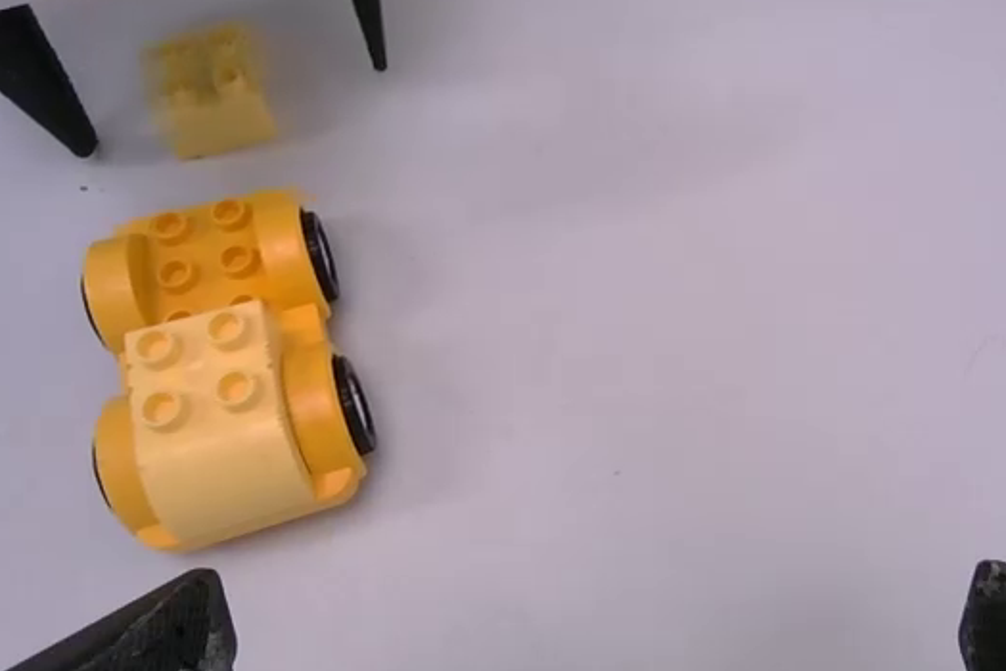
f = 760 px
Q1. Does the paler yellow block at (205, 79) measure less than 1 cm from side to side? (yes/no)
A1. No.

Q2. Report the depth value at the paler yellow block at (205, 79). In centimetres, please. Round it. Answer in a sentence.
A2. Looking through the camera, the paler yellow block at (205, 79) is about 24 cm away.

